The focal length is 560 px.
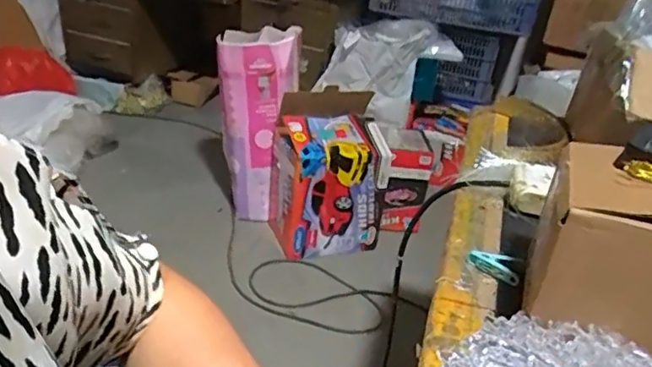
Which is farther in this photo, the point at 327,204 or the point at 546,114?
the point at 327,204

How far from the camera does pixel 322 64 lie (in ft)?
7.404

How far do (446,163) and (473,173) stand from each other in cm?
155.1

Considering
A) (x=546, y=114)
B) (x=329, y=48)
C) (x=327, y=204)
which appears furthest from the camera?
(x=329, y=48)

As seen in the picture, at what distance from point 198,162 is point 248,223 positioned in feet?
1.868

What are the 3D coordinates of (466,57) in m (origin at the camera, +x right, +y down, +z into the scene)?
(0.609, -0.543, 2.447)

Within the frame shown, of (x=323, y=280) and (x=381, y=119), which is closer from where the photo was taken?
(x=323, y=280)

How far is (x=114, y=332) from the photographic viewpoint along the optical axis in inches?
12.93

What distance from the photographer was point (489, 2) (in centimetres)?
238.3

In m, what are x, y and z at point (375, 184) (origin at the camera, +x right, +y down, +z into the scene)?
(0.156, 0.004, 1.785)

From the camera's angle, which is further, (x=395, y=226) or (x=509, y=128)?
(x=395, y=226)

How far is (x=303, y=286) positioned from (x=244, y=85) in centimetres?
65.7

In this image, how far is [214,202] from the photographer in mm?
2315

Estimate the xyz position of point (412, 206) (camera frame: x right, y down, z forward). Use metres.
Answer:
(0.301, 0.081, 1.965)

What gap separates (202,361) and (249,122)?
151.9cm

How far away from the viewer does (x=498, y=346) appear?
376 mm

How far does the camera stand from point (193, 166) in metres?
2.384

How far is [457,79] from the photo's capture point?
256.1 centimetres

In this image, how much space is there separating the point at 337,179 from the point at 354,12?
0.857 meters

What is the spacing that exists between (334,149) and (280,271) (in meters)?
0.448

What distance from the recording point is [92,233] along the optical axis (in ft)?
1.001

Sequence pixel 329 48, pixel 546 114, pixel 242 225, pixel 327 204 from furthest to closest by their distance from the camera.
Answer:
1. pixel 329 48
2. pixel 242 225
3. pixel 327 204
4. pixel 546 114

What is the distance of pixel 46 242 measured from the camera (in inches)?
9.85
